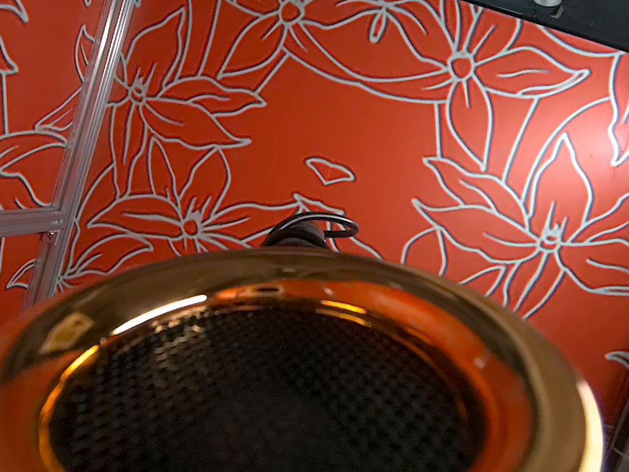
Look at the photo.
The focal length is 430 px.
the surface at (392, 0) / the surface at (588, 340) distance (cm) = 61.0
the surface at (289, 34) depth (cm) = 72.0
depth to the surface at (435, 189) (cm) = 73.7
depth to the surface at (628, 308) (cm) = 74.9
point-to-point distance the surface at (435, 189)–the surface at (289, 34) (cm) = 34.7
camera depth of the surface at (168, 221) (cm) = 75.2
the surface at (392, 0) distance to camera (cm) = 71.2
